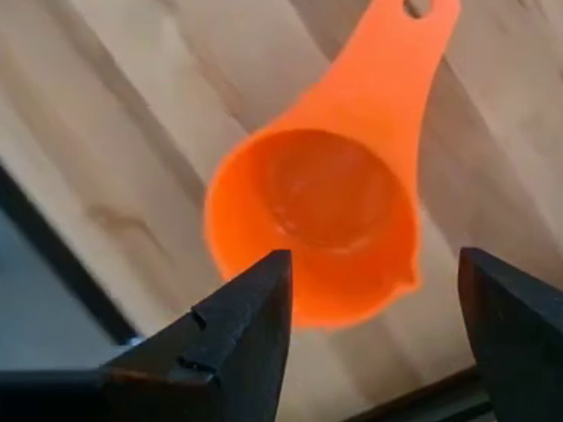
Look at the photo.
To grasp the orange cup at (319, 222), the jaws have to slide left.
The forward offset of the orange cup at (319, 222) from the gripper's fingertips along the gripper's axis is 0.109 meters.
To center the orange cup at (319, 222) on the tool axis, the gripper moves 0.018 meters to the left and 0.039 meters down.
